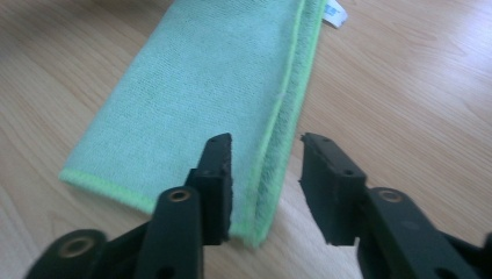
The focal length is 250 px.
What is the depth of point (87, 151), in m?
0.16
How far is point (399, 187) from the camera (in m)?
0.15
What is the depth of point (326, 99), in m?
0.18
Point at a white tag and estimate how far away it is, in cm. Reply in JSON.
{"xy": [335, 15], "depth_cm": 22.3}
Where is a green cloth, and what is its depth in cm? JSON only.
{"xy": [214, 80], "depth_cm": 18.9}
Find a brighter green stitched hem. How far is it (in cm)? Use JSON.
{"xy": [80, 179], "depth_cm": 15.2}
